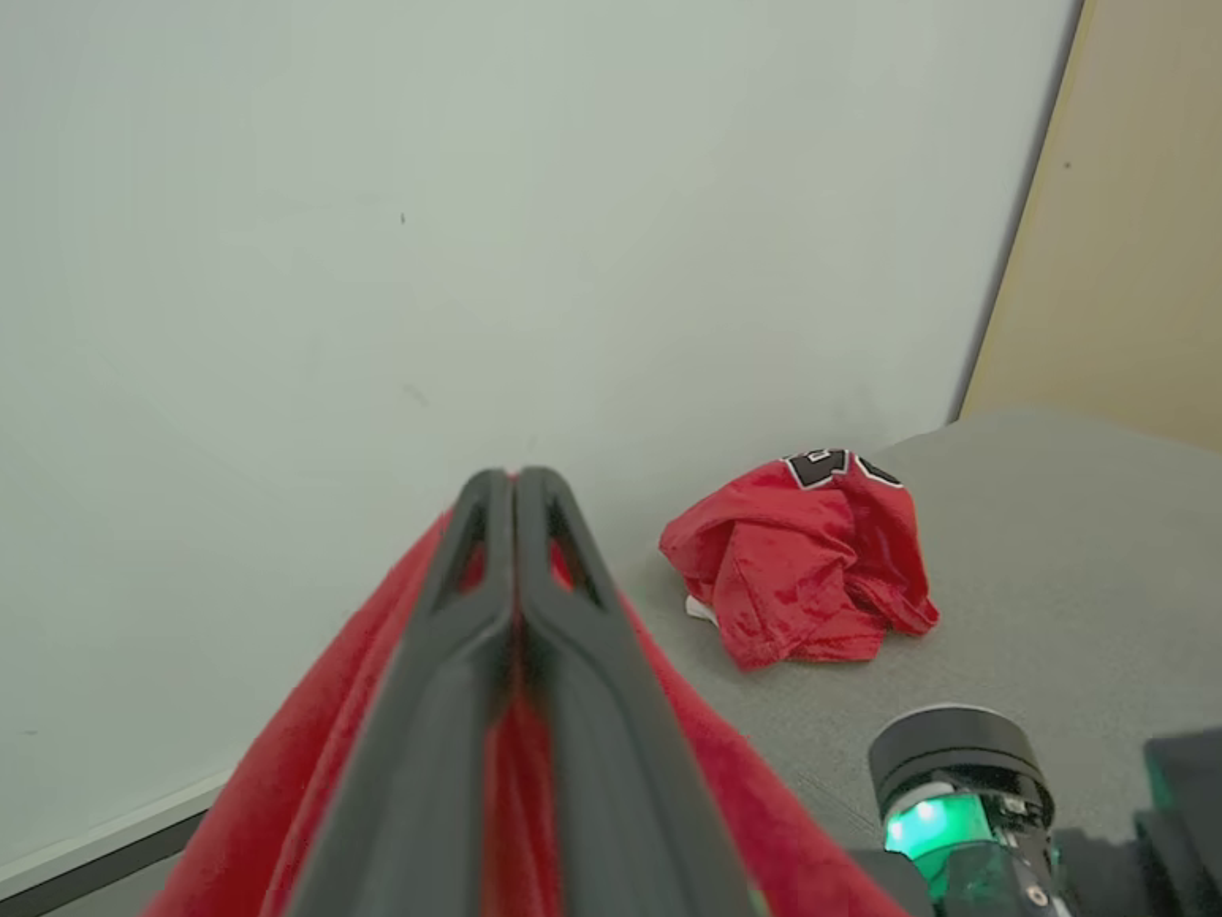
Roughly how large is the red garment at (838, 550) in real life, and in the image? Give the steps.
Physical size ≈ 15.3 cm
Endpoints: (711, 611), (914, 515)
Size in the image = √((914 − 711)² + (611 − 515)²) = 225 px
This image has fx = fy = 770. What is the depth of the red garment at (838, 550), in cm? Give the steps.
Distance = focal length × physical size ÷ size in the image = 770 × 15.3 ÷ 225 = 52.4 cm
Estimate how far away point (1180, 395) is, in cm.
118.0
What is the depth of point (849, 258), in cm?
114.8
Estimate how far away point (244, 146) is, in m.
0.562
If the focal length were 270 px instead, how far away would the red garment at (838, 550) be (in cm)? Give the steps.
Distance = focal length × physical size ÷ size in the image = 270 × 15.3 ÷ 225 = 18.4 cm
